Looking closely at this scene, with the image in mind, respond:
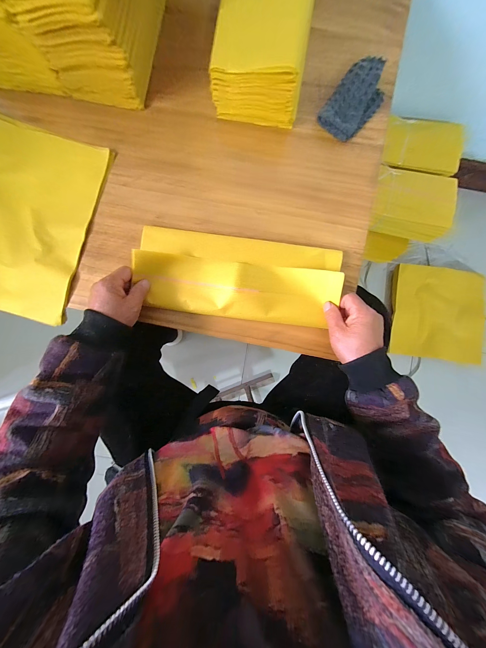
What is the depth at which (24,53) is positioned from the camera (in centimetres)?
32.3

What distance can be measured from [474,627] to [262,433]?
201mm

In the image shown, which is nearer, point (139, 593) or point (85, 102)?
point (139, 593)

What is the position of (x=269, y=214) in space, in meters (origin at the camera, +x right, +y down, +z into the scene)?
(0.044, -0.183, 0.380)

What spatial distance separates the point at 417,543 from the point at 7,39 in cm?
73.9

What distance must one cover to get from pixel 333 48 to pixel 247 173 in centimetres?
24.6

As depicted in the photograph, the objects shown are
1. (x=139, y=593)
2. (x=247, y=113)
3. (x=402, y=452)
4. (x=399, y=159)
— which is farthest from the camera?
(x=399, y=159)

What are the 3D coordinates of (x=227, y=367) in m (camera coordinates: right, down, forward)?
(-0.056, 0.159, 0.833)

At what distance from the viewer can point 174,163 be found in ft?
1.244

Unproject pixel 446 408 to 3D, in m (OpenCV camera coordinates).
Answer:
(1.046, 0.433, 1.174)

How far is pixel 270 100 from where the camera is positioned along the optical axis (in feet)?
1.108

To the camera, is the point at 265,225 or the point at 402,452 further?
the point at 265,225

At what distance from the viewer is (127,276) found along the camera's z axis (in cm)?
32.5

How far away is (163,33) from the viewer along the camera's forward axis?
376mm

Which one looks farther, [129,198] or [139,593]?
[129,198]

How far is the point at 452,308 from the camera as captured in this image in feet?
2.496

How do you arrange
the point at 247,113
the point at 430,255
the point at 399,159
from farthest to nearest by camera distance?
the point at 430,255
the point at 399,159
the point at 247,113

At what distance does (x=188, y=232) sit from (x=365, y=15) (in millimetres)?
456

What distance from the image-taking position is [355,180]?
372mm

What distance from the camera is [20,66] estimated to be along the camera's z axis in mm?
344

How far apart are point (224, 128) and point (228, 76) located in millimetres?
70

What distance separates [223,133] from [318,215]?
21.0 cm

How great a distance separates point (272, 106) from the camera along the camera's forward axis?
0.345 m
